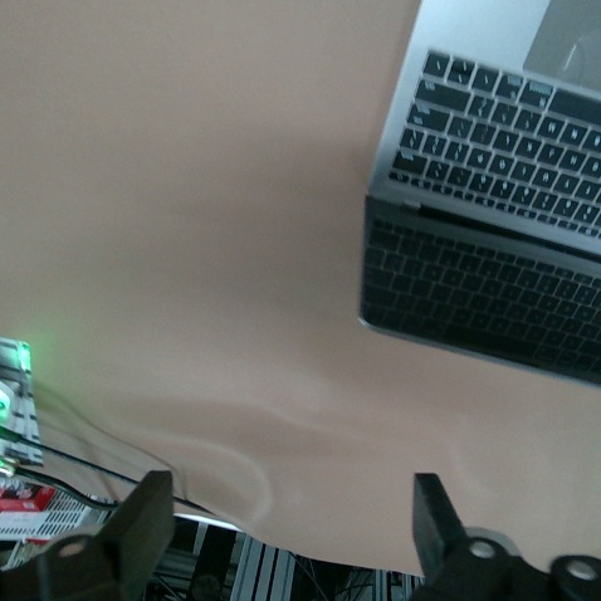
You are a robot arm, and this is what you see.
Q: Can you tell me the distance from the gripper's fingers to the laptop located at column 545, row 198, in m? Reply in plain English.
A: 0.344 m in a straight line.
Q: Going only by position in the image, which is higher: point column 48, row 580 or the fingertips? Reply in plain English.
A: In the image, the fingertips appear higher than point column 48, row 580.
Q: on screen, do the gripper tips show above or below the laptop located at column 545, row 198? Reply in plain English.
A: In the picture, the gripper tips are below the laptop located at column 545, row 198.
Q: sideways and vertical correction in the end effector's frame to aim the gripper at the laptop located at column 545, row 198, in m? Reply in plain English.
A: You'd move 0.194 m to the right and 0.130 m up.
